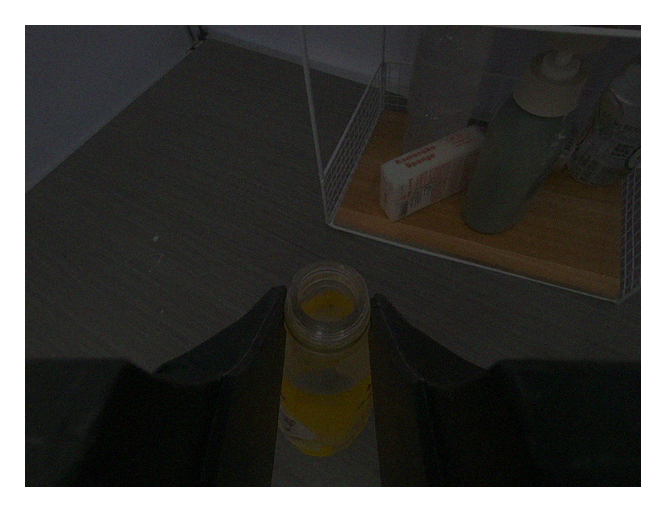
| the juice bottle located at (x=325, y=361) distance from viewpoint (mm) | 138 |
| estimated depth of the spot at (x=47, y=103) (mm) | 535 |
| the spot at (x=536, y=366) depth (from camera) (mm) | 34 |
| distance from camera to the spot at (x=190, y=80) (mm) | 590 |
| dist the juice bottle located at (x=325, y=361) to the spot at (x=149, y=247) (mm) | 370 |
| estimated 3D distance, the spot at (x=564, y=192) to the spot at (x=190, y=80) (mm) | 553 |
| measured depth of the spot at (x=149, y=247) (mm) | 437 |
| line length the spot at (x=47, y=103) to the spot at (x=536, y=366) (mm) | 698 |
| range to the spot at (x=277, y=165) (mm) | 483 |
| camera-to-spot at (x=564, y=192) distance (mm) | 412 |
